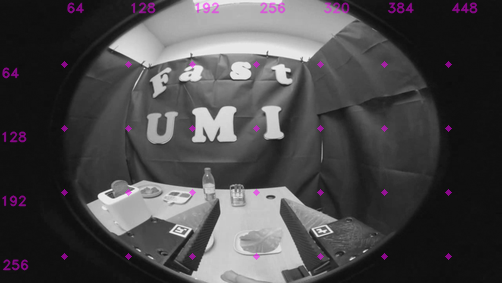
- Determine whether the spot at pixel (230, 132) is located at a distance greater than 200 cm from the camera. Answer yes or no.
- No
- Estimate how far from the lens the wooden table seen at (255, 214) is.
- Approx. 49.1 cm
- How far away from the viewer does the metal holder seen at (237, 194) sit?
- Approx. 58.9 cm
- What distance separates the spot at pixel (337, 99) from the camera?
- Approx. 72.6 cm
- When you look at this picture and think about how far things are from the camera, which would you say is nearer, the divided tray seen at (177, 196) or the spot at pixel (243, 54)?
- The divided tray seen at (177, 196)
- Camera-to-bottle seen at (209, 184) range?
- Approx. 54.4 cm
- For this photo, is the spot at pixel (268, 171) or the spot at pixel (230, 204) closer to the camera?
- The spot at pixel (230, 204)
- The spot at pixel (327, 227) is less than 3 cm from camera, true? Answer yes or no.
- No
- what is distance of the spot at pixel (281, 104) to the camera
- Approx. 97.8 cm
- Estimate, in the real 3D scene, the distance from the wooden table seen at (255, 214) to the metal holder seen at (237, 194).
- Approx. 15.1 cm
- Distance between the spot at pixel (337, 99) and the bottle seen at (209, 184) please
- Approx. 104.0 cm
